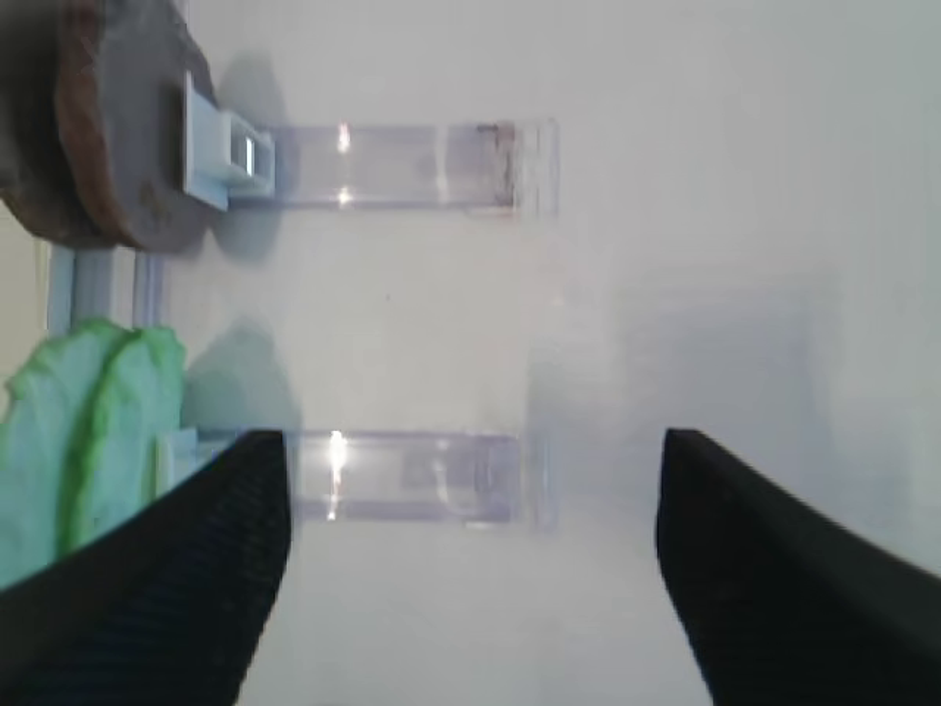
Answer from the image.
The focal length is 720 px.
### Could you work out how far sideways the hand must move to line up with the lettuce seen at (81, 427)?
Left 11.3 cm.

### Along the gripper's pointing direction, would the lettuce seen at (81, 427) lie beyond a 13 cm advance?
No.

